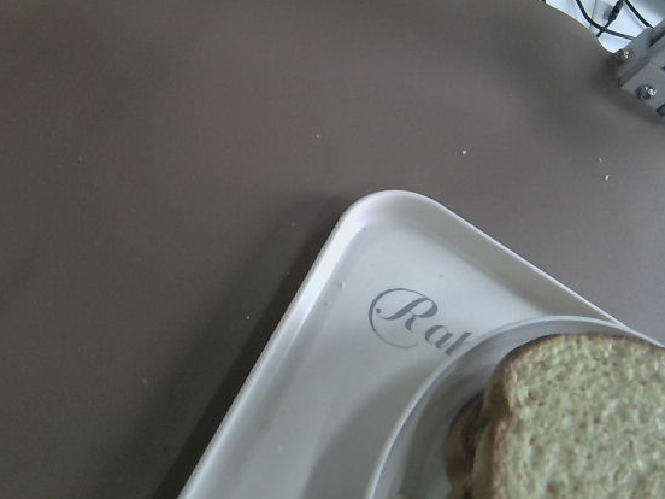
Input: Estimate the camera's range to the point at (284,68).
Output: 26.2 cm
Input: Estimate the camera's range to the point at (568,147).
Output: 30.5 cm
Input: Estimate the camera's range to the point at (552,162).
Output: 29.7 cm
